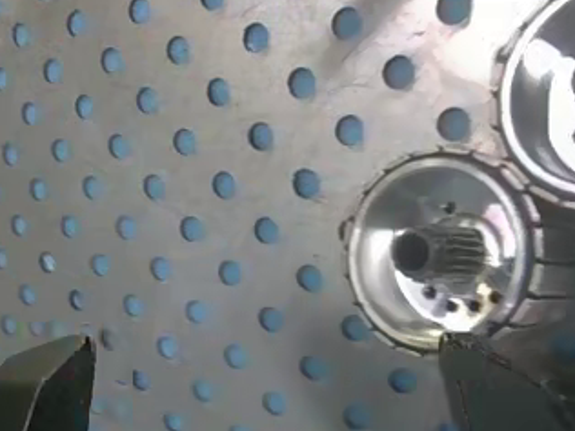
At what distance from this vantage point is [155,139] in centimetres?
17.7

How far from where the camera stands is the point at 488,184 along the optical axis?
5.43 inches

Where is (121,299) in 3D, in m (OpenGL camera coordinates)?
(-0.045, -0.023, -0.191)

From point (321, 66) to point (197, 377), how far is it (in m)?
0.08

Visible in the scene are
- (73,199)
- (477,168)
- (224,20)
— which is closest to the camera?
(477,168)

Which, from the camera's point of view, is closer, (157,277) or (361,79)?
(361,79)

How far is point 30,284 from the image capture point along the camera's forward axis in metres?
0.21

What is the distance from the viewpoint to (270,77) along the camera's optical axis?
0.16 meters

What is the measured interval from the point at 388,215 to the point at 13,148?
0.12 metres

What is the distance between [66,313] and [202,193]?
6.2 cm

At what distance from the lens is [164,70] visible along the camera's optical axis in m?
0.17

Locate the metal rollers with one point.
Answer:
(444,250)

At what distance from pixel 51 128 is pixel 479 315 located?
4.82 inches

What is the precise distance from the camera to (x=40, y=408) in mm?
74

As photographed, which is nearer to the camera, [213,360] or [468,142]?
[468,142]

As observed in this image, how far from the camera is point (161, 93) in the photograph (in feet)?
0.57

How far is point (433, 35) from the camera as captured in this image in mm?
145

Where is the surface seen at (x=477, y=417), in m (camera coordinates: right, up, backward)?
(0.026, -0.028, -0.101)
